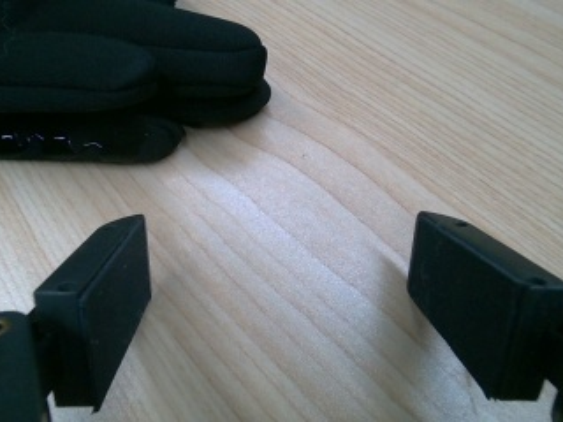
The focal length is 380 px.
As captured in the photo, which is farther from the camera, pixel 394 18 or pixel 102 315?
pixel 394 18

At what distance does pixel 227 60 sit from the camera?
0.12 m

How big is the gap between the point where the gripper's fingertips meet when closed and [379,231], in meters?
0.03

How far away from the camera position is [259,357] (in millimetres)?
96

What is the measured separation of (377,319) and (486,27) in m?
0.14

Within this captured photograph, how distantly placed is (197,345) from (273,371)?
20 mm

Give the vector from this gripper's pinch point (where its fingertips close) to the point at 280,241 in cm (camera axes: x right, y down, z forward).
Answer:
(0.1, 0.3, -0.1)

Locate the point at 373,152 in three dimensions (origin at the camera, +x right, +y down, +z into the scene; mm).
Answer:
(31, -20, 131)

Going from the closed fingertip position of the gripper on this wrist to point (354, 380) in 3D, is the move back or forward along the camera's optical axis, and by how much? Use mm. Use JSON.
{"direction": "back", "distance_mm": 17}

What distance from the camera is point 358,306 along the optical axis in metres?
0.10

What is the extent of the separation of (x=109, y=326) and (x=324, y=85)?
0.11m

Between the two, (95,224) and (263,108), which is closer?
(95,224)

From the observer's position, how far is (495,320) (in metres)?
0.07

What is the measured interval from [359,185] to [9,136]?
11.2cm

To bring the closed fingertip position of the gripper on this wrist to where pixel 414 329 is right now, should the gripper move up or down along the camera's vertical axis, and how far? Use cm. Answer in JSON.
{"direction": "down", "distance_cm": 2.5}

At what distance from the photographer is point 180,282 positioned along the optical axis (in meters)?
0.10

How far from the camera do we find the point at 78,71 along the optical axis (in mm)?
100

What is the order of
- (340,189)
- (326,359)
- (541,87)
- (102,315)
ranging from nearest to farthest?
(102,315), (326,359), (340,189), (541,87)

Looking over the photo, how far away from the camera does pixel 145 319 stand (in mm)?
97

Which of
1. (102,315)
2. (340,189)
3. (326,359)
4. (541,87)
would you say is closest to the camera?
(102,315)

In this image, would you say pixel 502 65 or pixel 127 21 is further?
pixel 502 65

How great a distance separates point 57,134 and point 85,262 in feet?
0.23

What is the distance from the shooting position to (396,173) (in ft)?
0.42

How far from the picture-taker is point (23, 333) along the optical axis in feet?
0.17

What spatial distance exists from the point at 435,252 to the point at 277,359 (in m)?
0.05

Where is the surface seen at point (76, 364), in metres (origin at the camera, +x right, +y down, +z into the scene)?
(-0.033, 0.025, 0.059)

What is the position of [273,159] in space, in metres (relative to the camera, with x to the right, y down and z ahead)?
(-0.003, -0.017, 0.126)
